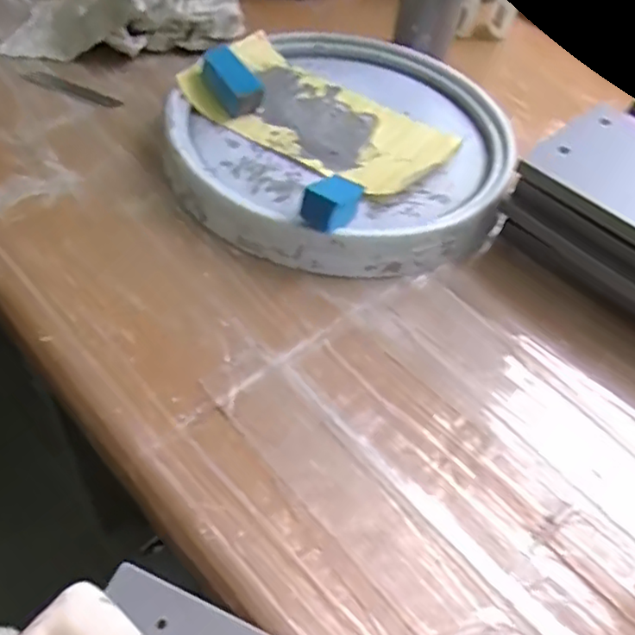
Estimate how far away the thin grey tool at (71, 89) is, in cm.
57.7
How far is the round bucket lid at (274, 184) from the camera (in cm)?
52.4
